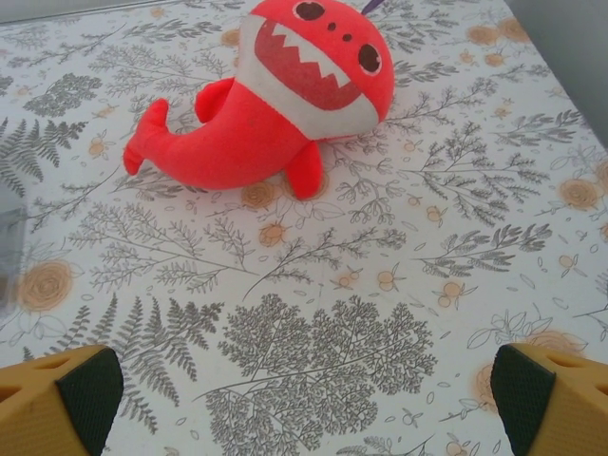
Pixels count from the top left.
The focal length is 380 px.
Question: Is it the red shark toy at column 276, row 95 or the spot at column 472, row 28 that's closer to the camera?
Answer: The red shark toy at column 276, row 95.

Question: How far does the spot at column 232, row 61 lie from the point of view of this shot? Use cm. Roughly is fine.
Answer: Roughly 39 cm.

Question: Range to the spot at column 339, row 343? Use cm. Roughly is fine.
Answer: Roughly 26 cm.

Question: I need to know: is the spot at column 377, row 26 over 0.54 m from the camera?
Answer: No.

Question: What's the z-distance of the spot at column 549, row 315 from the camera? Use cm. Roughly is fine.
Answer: Roughly 26 cm.

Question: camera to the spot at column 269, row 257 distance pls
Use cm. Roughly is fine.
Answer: Roughly 29 cm.

